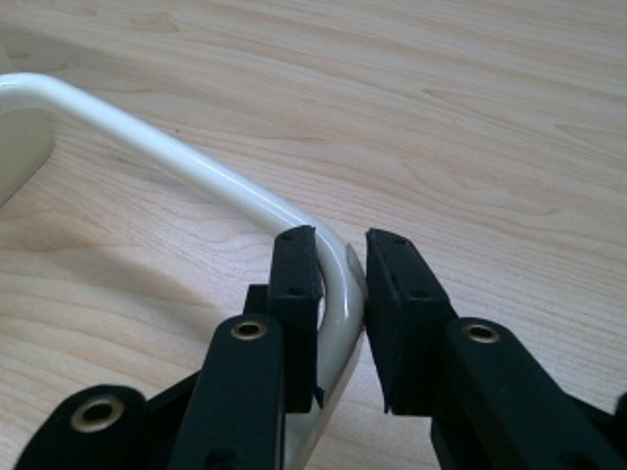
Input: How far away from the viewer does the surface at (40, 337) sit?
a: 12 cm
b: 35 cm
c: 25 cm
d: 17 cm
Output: d
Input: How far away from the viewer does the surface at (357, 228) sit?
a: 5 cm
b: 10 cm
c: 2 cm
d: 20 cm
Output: d
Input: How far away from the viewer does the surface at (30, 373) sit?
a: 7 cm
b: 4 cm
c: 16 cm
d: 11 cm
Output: c
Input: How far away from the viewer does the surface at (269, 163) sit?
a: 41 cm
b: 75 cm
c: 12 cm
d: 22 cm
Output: d
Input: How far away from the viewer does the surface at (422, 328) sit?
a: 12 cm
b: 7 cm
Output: b
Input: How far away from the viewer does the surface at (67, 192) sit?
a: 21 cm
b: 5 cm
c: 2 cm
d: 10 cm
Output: a
